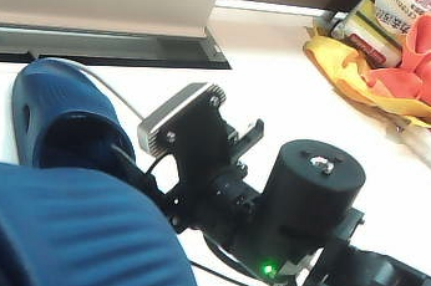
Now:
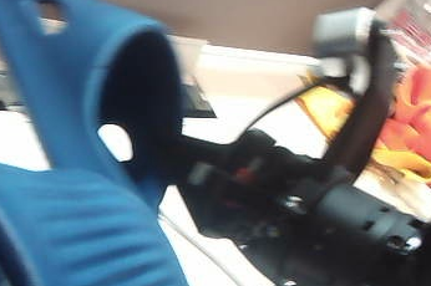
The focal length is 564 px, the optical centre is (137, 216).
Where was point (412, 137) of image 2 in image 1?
[417, 84]
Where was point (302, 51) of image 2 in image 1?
[308, 3]
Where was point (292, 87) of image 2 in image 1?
[299, 38]
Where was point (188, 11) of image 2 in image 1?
out of view
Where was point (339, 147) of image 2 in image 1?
moved
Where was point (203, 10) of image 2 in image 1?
out of view
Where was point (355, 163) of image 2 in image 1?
moved
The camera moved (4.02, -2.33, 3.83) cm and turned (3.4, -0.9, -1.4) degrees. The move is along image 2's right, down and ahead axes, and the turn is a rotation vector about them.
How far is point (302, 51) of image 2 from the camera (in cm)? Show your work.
Match in image 1: (308, 3)
Lens distortion: small
Corrected for the turn = (308, 3) rotated by (-3.4, 0.9, 1.4) degrees = (319, 44)
Parallax in x = 319 - 302 = 17 px
Pixels from centre = 319 - 137 = 182 px
Depth = (focal length * move right - pixels from centre * move ahead) / parallax = (564 * 4.02 - 182 * 3.83) / 17 = (2267.28 - 697.06) / 17 = 1570.22 / 17 = 92.4 cm
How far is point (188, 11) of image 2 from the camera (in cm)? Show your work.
Match in image 1: out of view, so can't triangulate
Estimated depth: about 77.6 cm
